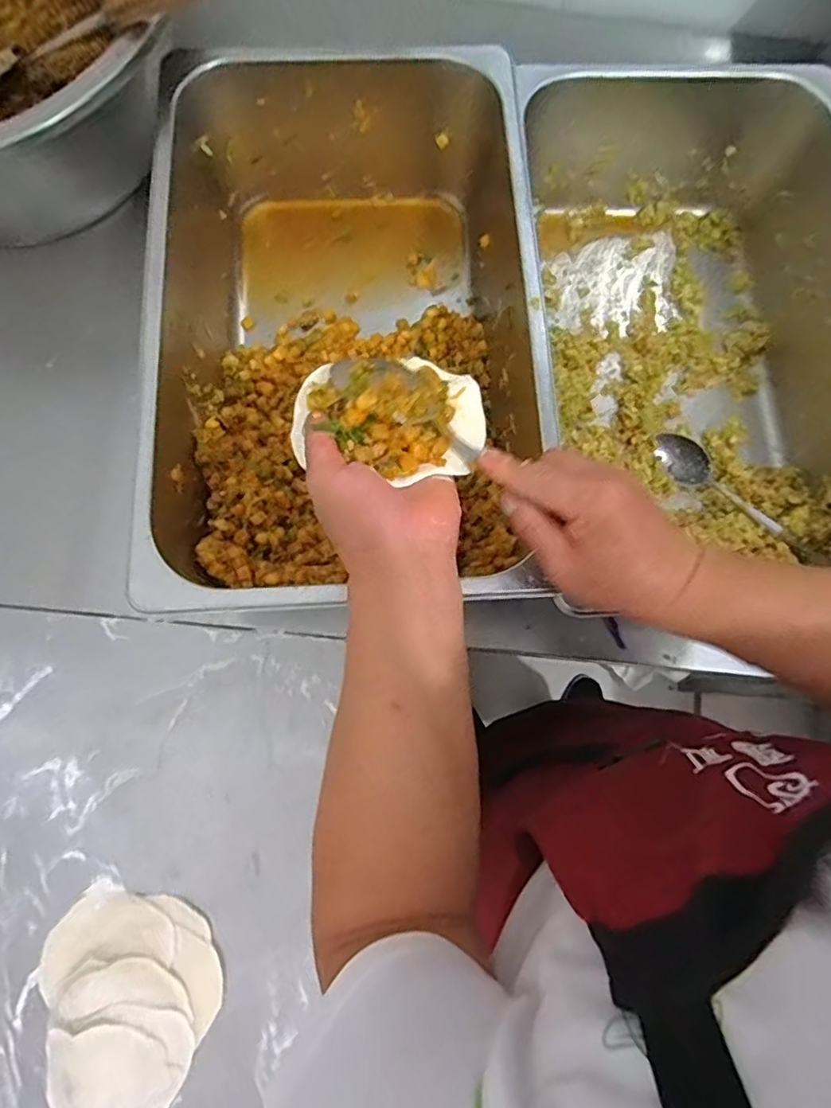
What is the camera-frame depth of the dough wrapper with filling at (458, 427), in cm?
36.9
